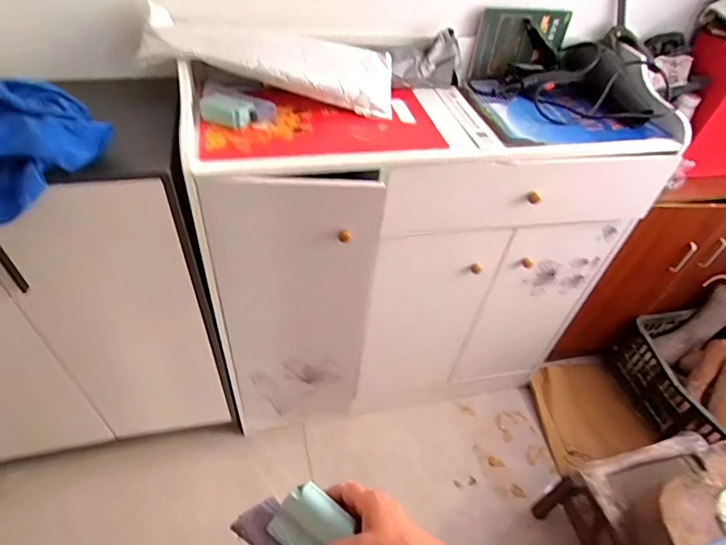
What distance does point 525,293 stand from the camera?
124.4cm

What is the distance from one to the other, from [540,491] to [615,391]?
1.824 ft

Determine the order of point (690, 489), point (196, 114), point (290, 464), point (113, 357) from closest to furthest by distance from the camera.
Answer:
1. point (196, 114)
2. point (690, 489)
3. point (113, 357)
4. point (290, 464)

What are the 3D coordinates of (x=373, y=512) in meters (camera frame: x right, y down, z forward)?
(0.009, 0.221, 0.419)

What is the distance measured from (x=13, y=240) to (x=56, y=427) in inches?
21.67

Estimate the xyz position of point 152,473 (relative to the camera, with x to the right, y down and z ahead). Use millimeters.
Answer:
(-621, 592, 1343)

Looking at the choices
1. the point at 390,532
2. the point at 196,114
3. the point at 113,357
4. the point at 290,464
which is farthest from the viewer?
the point at 290,464

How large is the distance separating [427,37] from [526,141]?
30.0cm

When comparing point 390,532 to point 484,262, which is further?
point 484,262

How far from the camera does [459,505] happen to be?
1380 mm

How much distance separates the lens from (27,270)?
3.187 ft

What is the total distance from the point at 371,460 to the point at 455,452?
276mm

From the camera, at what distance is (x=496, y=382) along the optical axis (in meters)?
1.604

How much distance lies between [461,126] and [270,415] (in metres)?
0.947

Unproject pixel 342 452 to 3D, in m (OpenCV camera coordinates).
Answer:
(-0.063, 0.552, 1.394)

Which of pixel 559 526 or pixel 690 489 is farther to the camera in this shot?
pixel 559 526

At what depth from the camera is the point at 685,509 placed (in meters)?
0.933

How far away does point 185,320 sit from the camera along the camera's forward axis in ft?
3.710

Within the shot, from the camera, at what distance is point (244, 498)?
4.195ft

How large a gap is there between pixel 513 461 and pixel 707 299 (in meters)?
1.119

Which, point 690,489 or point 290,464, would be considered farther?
point 290,464

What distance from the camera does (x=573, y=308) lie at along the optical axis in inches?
55.62

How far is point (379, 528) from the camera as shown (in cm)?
40.5
